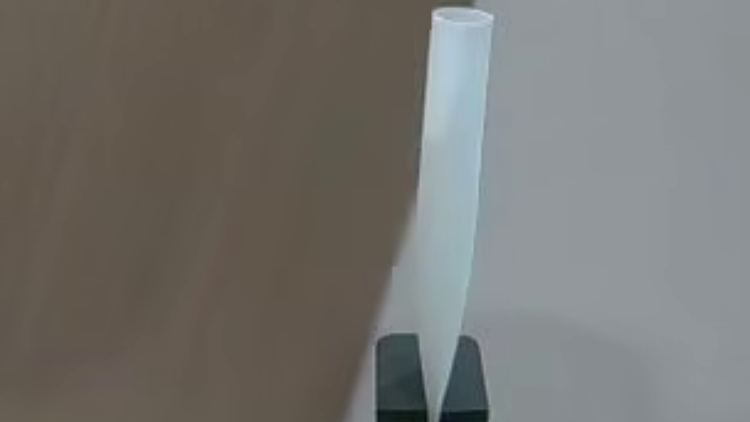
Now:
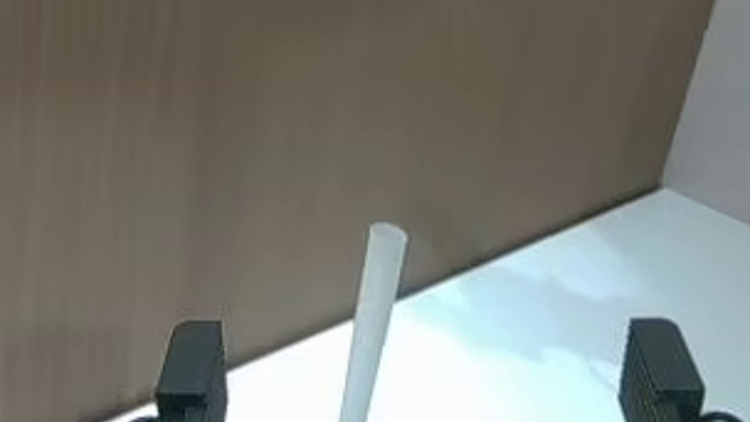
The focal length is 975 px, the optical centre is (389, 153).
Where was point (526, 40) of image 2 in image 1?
[179, 412]
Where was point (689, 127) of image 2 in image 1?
out of view
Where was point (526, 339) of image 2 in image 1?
out of view
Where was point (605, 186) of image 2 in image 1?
out of view
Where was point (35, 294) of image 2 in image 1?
out of view
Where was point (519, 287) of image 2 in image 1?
out of view
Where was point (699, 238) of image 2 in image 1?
out of view
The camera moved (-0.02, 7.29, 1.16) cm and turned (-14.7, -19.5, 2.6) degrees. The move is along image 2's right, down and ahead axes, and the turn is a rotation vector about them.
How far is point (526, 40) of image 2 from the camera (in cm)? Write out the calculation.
Same point in image 1: (179, 412)
Lens distortion: small
Without the rotation = (179, 412) rotated by (14.7, 19.5, -2.6) degrees = (524, 154)
Shift in y = 154 − 40 = 114 px
Pixels from centre = 154 − 153 = 1 px
Depth = (focal length × move down − pixels from centre × move ahead) / shift = (975 × 7.29 − 1 × 1.16) / 114 = (7107.75 − 1.16) / 114 = 7106.59 / 114 = 62.3 cm
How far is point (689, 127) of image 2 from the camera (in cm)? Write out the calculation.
Same point in image 1: out of view, so can't triangulate
Depth ≈ 86.1 cm
